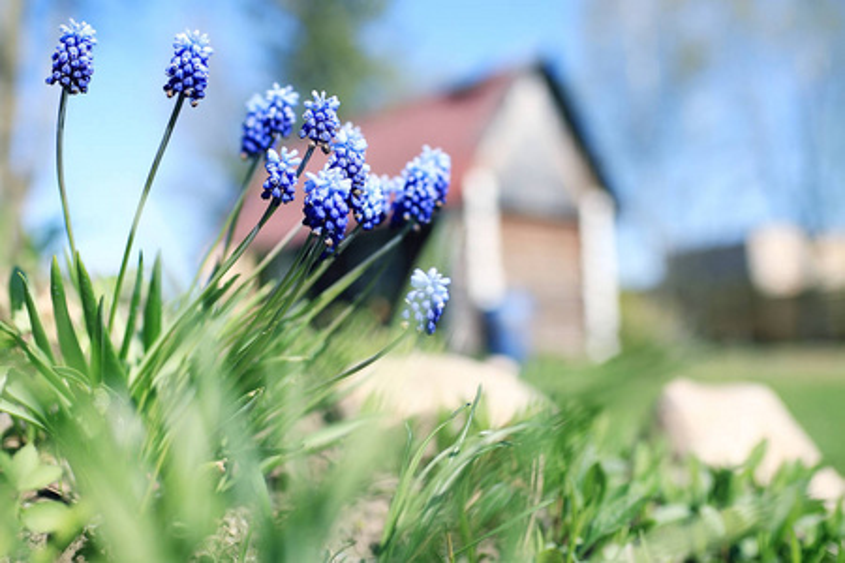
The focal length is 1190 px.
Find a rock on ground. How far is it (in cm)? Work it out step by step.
Pixel: (442, 387)
Opposite edges: (350, 385), (547, 400)
Apparent span = √((547 − 350)² + (400 − 385)²) = 198 px
Real span ≈ 30.0 cm
Depth = focal length × real span ÷ apparent span = 1190 × 30.0 ÷ 198 = 180.3 cm
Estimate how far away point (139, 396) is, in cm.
162.1
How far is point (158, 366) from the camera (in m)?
1.63
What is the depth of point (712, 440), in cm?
189.7
